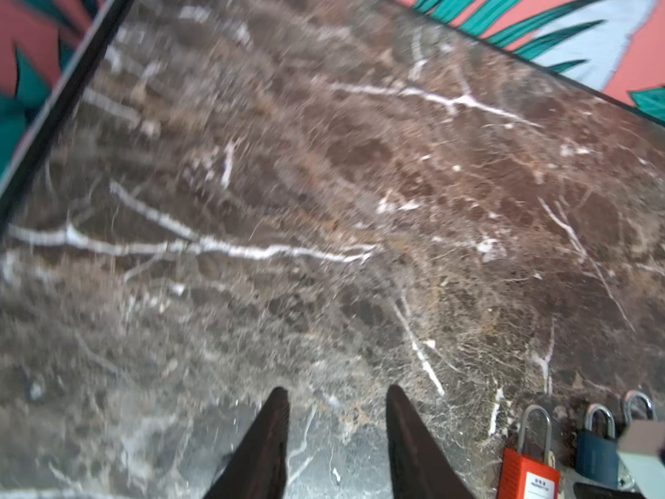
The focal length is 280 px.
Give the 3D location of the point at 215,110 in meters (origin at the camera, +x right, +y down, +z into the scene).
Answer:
(-0.110, -0.122, 0.260)

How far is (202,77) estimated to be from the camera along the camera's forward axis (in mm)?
263

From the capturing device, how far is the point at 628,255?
0.33 m

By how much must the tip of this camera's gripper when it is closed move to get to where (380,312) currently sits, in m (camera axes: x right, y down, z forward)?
(0.043, 0.005, 0.160)

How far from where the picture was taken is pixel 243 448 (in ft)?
0.23

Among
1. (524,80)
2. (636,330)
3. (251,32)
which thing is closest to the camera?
(251,32)

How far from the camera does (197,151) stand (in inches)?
9.83

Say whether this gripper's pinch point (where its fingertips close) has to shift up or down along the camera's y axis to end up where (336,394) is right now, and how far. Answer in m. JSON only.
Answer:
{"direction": "down", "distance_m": 0.063}

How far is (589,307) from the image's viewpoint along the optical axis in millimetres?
301

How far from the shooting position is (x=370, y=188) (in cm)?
27.6

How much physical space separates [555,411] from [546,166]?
24.6 centimetres

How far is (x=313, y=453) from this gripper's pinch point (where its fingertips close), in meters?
0.16

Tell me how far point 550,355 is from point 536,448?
3.18 inches

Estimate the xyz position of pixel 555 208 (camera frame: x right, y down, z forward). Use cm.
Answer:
(25.5, -4.4, 31.7)

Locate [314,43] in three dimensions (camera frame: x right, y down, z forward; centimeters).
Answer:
(-1.9, -20.7, 29.5)

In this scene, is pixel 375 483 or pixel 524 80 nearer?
pixel 375 483

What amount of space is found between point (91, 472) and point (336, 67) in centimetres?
37.8

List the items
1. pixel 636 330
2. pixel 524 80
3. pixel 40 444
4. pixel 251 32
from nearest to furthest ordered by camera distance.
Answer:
pixel 40 444 < pixel 251 32 < pixel 636 330 < pixel 524 80

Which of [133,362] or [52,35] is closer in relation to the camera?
[133,362]

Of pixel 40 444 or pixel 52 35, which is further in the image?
pixel 52 35

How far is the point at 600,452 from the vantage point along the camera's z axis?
0.840 feet

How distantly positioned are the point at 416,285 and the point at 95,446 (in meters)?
0.27

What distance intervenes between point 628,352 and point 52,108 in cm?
63.5

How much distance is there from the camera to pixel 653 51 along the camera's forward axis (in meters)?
0.34

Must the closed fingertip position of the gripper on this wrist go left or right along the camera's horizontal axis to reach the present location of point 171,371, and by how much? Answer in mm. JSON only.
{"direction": "left", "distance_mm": 122}

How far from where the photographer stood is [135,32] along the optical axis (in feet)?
0.85
